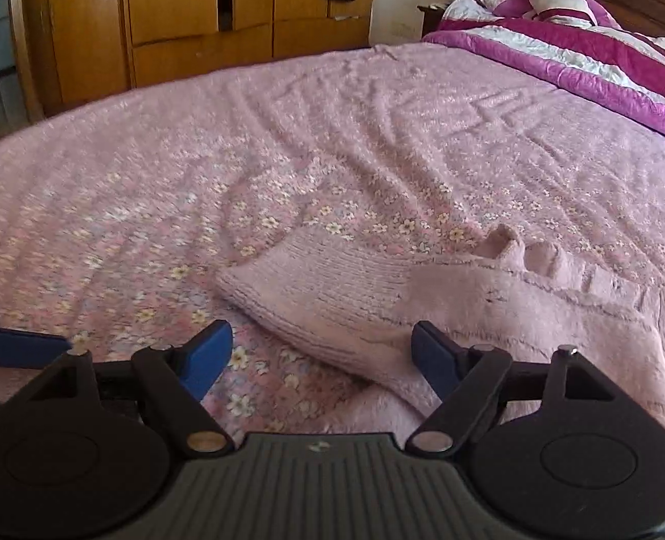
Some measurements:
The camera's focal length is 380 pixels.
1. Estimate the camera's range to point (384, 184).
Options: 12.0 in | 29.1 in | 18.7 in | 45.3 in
12.0 in
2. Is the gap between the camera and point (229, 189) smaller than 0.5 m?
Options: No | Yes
Yes
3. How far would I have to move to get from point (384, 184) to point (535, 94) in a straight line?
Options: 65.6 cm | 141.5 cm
65.6 cm
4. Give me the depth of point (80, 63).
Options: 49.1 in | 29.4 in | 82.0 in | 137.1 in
49.1 in
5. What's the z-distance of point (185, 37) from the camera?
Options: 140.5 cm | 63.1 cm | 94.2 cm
140.5 cm
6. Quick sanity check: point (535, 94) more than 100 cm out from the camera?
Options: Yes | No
No
